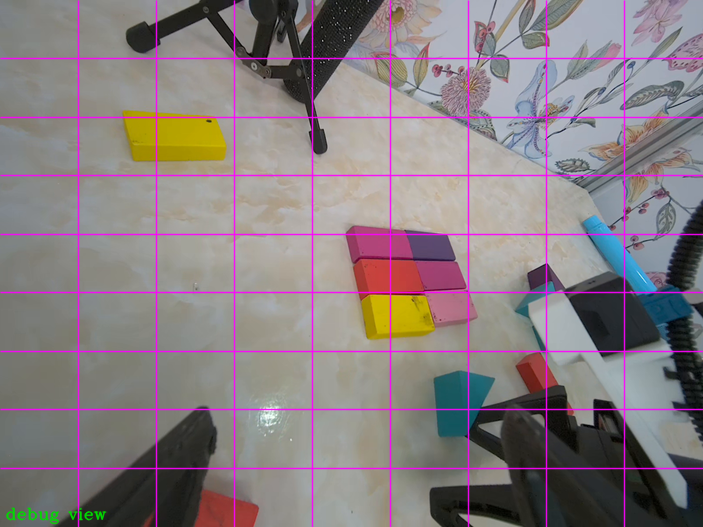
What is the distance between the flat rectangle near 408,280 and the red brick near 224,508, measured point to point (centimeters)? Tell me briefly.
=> Best guess: 18.6 centimeters.
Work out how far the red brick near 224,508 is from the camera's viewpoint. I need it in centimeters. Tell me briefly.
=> The red brick near 224,508 sits about 14.1 centimeters away.
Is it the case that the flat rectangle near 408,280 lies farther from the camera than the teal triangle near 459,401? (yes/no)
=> yes
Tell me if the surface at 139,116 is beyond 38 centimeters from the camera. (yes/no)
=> no
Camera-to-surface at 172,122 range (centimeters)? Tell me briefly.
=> Somewhere near 21.4 centimeters.
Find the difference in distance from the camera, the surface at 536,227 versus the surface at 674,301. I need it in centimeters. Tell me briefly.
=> That's about 34.2 centimeters.
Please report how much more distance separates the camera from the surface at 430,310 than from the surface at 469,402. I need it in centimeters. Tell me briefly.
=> 4.7 centimeters.
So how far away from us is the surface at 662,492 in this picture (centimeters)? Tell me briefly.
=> I'd say 13.2 centimeters.
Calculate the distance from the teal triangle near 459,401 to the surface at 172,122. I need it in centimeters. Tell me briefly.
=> 27.8 centimeters
